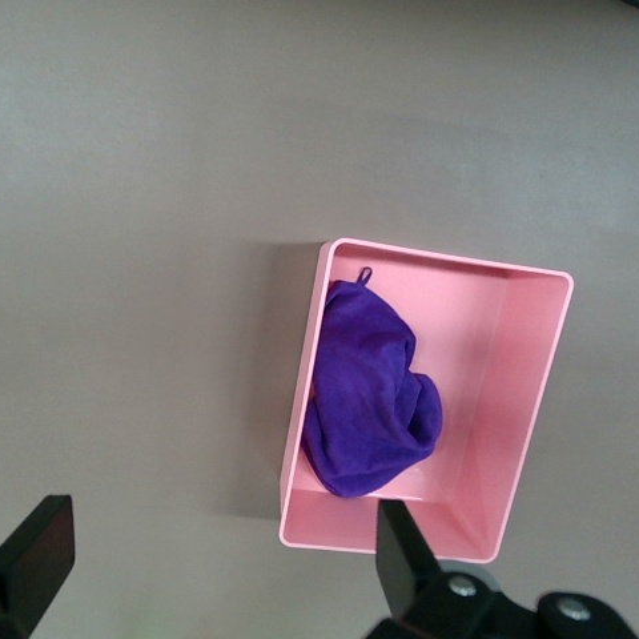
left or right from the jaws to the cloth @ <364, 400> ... right
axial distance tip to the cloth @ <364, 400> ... 40.2 cm
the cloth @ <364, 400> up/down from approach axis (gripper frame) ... down 7.5 cm
